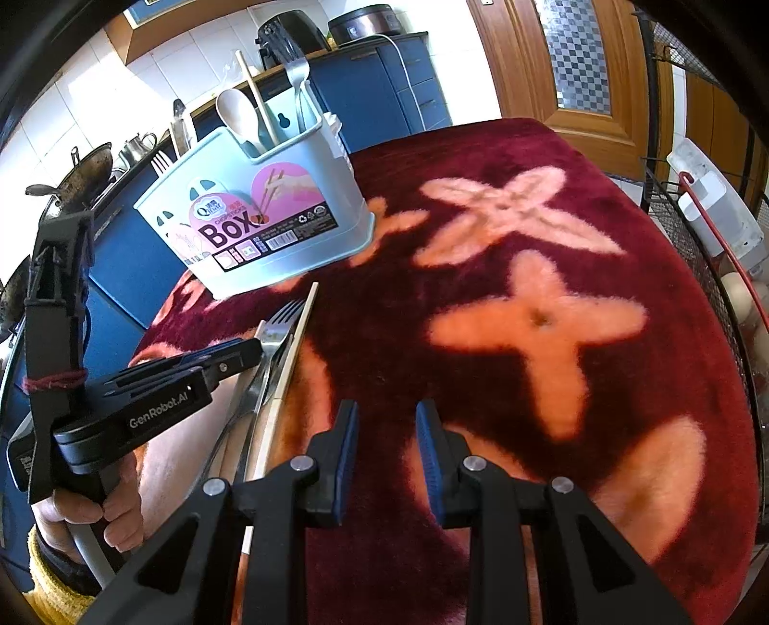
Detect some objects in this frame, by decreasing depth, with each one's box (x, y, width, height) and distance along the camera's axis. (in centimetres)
- blue cabinet: [312, 49, 98, 103]; 77.9 cm
- metal fork: [151, 150, 22, 28]; 19.8 cm
- metal spoon: [216, 88, 51, 67]; 16.4 cm
- wooden chopstick: [242, 282, 77, 271]; 13.3 cm

